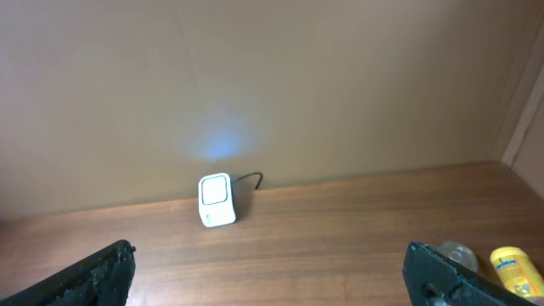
From the camera's point of view, is point x=300, y=161 more than 40 inches away? Yes or no?

No.

From the camera's point of view, is point x=377, y=104 more than 10 inches away? Yes or no?

Yes.

From the camera's point of view, is point x=466, y=107 more than 11 inches away? Yes or no?

Yes.

From the camera's point of view, is point x=101, y=95 more than 13 inches away? Yes or no?

Yes.

From the camera's point of view, is point x=9, y=22 more than 40 inches away? Yes or no?

No.

